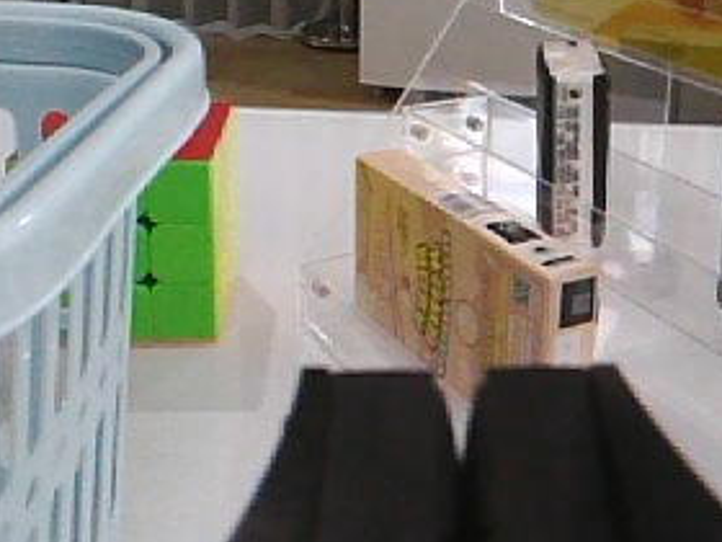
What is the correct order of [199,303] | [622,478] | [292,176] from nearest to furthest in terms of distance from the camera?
[622,478]
[199,303]
[292,176]

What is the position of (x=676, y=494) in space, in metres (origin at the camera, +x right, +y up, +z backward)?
(0.023, -0.016, -0.095)

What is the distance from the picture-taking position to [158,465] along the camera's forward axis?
1.693ft

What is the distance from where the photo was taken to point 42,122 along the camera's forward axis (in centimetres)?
41.6

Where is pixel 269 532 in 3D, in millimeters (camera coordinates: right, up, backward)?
(-6, -18, -93)

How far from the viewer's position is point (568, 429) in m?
0.107

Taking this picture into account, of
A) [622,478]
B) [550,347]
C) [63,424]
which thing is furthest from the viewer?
[550,347]

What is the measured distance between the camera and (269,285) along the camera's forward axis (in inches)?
25.94

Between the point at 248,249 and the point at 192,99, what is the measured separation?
1.129ft

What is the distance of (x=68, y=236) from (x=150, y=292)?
323 mm

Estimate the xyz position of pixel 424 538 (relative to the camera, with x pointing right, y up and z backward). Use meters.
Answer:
(0.005, -0.019, -0.092)

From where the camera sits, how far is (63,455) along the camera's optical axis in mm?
357

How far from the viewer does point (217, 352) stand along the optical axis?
0.597 m

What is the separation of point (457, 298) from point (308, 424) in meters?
0.418

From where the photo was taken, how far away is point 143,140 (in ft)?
1.037

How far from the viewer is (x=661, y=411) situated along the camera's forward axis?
538 mm

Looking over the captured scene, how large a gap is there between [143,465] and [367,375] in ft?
1.367

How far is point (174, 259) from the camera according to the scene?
0.582 m

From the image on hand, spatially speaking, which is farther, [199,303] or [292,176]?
[292,176]

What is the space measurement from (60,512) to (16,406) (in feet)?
0.240

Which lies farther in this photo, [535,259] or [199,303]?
[199,303]

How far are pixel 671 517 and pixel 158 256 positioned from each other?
503mm
